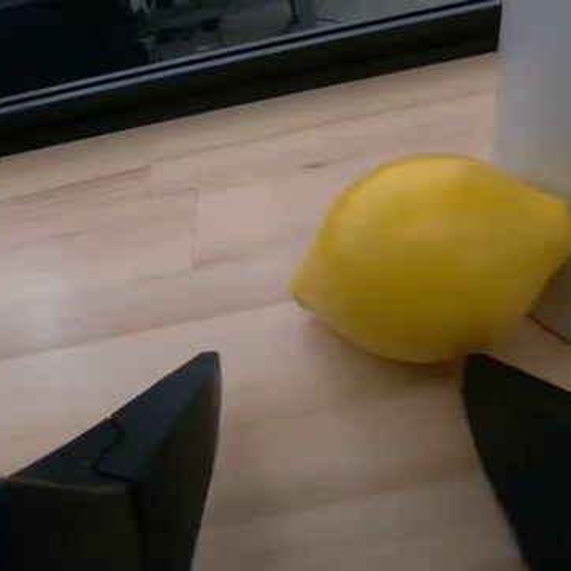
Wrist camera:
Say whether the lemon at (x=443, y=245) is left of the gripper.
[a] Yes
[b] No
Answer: b
